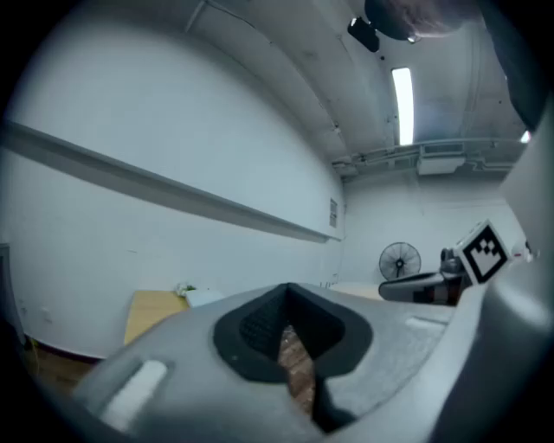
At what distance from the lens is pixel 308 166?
183.3cm

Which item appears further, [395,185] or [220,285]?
[395,185]

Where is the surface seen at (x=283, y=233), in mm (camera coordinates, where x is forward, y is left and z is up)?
(1620, -39, -152)

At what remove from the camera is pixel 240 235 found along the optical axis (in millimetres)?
1194

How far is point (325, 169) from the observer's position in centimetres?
229.9

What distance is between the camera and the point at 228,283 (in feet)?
3.47

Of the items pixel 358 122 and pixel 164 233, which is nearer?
pixel 164 233

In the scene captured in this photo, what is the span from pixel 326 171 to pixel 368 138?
1005 mm

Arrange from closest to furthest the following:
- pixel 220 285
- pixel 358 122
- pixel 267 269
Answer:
pixel 220 285 < pixel 267 269 < pixel 358 122

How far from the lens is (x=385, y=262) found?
6.116 ft

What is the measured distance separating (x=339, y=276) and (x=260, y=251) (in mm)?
2068

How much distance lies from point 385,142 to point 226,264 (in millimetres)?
3096

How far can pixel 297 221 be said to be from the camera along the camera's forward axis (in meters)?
1.55

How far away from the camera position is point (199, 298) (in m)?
0.67

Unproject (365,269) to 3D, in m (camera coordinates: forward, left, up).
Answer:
(2.216, -1.674, -0.955)

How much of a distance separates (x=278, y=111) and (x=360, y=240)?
2726mm

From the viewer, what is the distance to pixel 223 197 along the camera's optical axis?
92.0 centimetres

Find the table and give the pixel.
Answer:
(151, 313)
